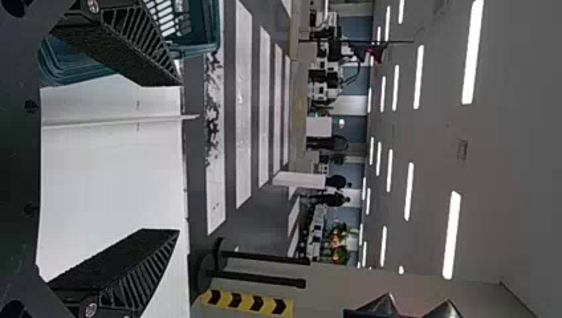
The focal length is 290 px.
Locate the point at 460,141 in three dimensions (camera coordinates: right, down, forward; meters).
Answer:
(2.333, -0.216, 3.712)

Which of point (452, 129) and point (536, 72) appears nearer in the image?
point (536, 72)

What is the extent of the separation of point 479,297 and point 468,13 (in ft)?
11.29

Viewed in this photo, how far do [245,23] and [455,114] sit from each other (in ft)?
10.10

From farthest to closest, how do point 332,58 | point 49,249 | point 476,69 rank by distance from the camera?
point 332,58 > point 476,69 > point 49,249

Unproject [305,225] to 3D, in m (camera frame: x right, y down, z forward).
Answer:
(0.883, 2.480, 10.440)

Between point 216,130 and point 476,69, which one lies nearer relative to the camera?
point 216,130

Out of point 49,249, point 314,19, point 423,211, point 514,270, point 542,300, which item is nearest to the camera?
point 49,249

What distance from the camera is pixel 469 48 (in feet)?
11.69

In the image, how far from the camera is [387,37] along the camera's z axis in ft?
30.51

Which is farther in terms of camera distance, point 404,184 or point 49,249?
point 404,184

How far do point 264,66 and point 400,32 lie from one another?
5261 mm

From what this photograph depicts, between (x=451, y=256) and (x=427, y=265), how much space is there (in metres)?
1.05

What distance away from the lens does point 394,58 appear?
8463 mm

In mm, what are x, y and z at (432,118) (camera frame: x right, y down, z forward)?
(2621, -678, 4946)

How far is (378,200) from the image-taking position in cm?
975.3

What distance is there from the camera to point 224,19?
267.6 centimetres

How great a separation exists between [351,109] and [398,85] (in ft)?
15.43

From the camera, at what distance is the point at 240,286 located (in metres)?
2.56

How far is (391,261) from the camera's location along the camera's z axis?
24.051 ft

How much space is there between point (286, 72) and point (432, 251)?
4166 mm

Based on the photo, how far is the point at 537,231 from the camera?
228.2 centimetres

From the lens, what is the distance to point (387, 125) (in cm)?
903.9
